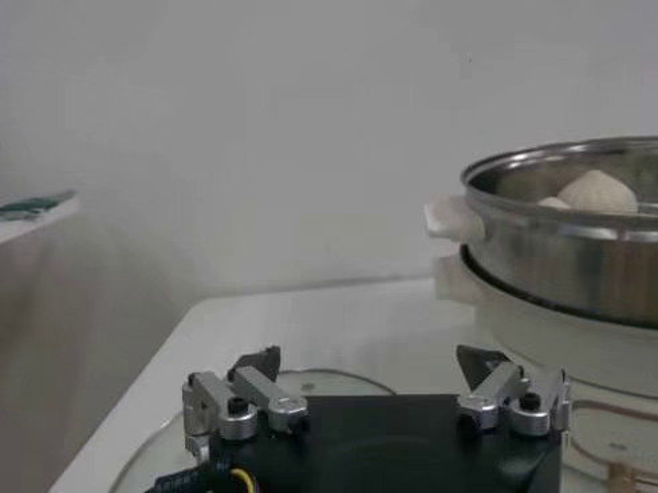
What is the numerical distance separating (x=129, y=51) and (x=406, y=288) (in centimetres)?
53.6

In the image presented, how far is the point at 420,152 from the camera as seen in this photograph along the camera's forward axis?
657mm

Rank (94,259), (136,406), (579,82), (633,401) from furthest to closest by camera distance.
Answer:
(94,259), (579,82), (136,406), (633,401)

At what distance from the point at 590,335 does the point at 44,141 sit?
772mm

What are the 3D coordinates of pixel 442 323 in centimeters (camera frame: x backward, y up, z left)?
(-58.0, -10.2, -15.2)

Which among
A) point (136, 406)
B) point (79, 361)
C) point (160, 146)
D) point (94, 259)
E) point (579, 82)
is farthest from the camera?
point (79, 361)

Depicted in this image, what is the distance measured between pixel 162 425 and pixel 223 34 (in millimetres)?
510

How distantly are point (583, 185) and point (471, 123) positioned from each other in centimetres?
24.7

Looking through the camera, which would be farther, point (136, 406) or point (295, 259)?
point (295, 259)

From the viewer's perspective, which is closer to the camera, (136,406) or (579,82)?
(136,406)

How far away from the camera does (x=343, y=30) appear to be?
23.90 inches

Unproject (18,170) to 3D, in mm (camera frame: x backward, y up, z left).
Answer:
(-715, 120, 494)

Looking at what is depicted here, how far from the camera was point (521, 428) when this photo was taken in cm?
15.0

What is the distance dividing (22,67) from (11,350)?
1.666 feet

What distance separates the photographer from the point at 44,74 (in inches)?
26.00

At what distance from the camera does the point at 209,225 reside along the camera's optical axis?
2.370 feet

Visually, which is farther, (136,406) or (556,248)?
(136,406)

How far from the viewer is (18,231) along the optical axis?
50.6 cm

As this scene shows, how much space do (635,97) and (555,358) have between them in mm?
505

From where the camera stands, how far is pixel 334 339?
0.582m

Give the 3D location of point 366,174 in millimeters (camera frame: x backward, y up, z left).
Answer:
(-675, 110, -58)

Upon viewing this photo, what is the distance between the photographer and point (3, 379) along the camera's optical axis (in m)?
0.860

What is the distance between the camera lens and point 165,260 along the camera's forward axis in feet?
2.461
